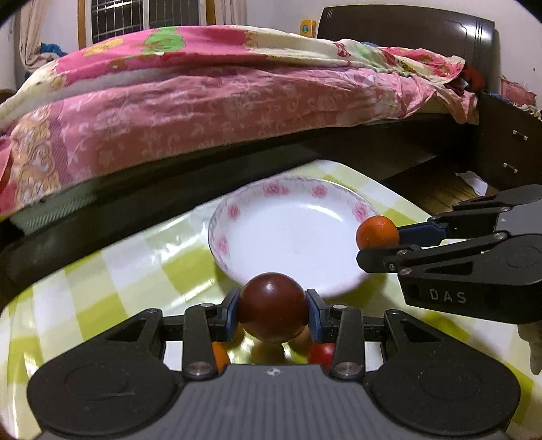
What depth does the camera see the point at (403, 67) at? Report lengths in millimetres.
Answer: about 662 mm
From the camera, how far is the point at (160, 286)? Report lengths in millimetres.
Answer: about 232 mm
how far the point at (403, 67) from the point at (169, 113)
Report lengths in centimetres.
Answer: about 84.5 cm
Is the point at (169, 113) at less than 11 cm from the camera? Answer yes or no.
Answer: no
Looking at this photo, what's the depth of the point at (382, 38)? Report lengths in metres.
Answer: about 1.312 m
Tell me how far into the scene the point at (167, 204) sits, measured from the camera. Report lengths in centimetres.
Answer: about 30.4 cm
